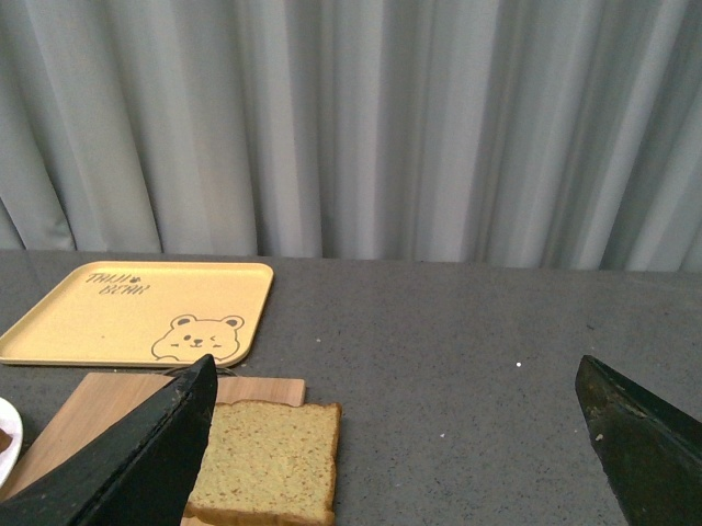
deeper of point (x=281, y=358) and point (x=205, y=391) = point (x=281, y=358)
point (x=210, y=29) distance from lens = 56.4 centimeters
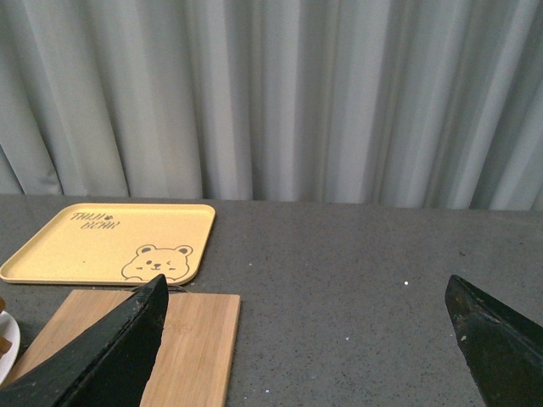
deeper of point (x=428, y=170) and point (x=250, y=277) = point (x=428, y=170)
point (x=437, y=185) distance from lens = 72.4 centimeters
